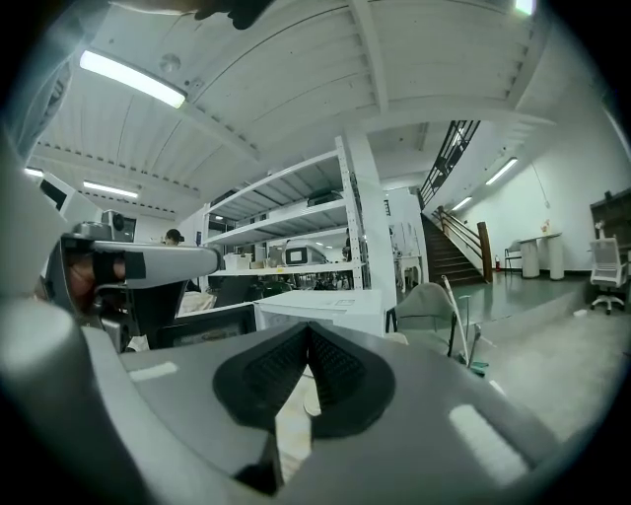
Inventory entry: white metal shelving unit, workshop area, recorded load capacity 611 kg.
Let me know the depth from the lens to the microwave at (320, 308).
0.39 metres
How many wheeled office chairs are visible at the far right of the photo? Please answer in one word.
One
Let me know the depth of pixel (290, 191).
1.54 metres
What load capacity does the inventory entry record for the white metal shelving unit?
The recorded load capacity is 611 kg.
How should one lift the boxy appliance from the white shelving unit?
It should be lifted with both hands, supported from beneath and kept level.
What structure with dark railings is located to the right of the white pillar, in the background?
It is a staircase.
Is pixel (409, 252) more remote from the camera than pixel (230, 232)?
yes
